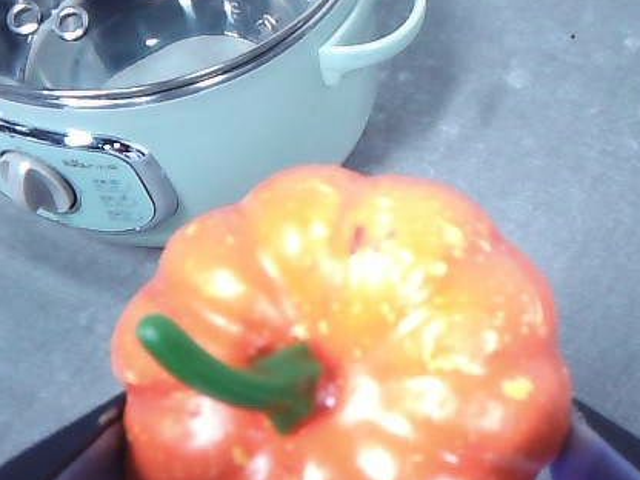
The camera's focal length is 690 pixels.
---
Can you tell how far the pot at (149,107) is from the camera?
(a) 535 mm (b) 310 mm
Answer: b
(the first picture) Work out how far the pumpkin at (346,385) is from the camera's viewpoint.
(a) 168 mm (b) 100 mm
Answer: b
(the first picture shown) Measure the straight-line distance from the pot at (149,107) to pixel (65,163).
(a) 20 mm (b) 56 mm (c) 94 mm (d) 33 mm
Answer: b
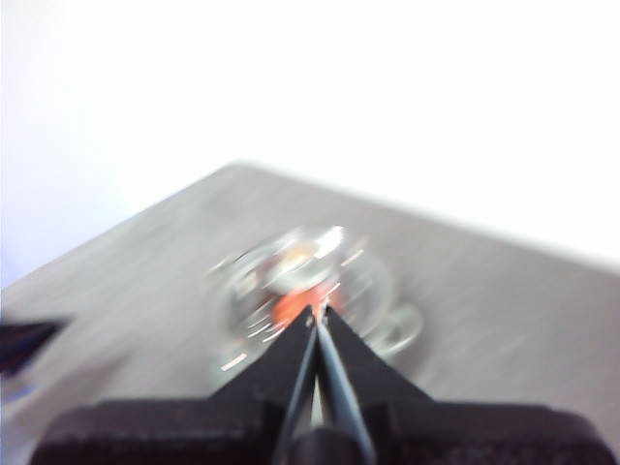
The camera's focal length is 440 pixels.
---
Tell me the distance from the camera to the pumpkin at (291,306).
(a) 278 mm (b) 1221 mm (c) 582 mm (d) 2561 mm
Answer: c
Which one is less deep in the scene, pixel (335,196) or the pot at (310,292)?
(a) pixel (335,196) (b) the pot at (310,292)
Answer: b
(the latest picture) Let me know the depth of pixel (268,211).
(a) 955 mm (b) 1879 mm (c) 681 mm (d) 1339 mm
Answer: a
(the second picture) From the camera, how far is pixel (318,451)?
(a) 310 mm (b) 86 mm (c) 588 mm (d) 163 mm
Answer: b
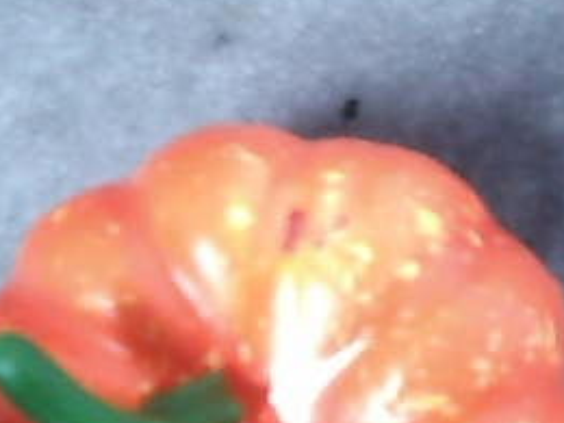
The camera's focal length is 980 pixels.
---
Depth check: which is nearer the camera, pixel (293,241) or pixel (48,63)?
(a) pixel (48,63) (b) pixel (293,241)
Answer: b
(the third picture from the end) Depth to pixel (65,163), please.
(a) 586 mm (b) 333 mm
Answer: b
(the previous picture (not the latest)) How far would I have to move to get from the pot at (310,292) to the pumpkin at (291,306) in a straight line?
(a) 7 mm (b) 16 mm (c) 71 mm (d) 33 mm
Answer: d
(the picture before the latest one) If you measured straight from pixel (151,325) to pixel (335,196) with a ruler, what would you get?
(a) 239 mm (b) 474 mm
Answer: b
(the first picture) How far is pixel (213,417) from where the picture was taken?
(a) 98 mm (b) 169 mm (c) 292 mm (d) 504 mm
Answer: a
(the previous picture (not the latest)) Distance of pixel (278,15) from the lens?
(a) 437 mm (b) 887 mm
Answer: b
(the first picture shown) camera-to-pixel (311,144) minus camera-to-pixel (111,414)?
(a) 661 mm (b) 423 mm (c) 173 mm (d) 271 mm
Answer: d
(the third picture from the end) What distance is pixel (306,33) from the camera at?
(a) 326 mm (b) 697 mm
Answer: a
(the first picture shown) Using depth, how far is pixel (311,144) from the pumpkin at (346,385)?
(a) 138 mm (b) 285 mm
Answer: b
